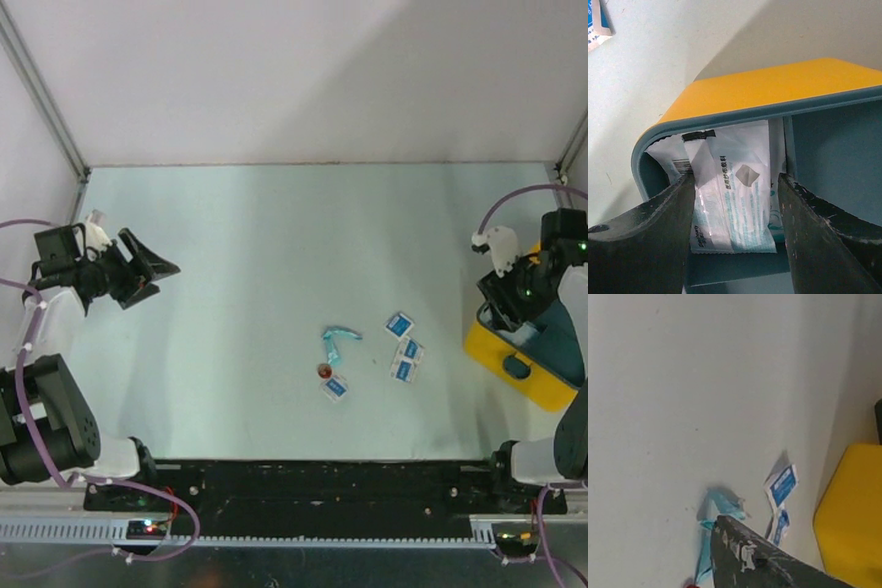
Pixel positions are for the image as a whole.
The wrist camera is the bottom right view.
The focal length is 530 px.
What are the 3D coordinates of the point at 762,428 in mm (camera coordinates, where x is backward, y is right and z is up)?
(-537, 24, 12)

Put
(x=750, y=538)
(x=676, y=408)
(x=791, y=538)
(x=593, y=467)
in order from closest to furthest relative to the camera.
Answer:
(x=750, y=538), (x=593, y=467), (x=676, y=408), (x=791, y=538)

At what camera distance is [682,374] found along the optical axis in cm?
40.4

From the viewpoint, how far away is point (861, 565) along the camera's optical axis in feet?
2.296

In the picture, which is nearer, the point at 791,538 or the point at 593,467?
the point at 593,467

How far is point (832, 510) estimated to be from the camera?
0.696 meters

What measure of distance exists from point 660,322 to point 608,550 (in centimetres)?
16.4

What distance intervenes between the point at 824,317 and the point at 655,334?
30.4cm

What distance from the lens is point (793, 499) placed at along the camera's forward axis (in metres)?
0.632

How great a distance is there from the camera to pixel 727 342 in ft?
1.490

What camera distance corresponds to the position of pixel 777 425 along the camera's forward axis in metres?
0.565

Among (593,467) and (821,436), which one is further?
(821,436)

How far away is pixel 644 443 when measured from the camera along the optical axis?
1.228 feet

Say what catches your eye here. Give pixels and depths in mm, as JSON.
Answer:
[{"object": "table", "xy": [593, 524], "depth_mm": 339}]

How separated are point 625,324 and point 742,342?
6.18 inches

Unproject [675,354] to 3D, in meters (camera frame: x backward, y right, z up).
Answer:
(-0.392, -0.045, 0.064)

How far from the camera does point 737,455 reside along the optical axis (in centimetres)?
50.0

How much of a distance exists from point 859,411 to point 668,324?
459mm
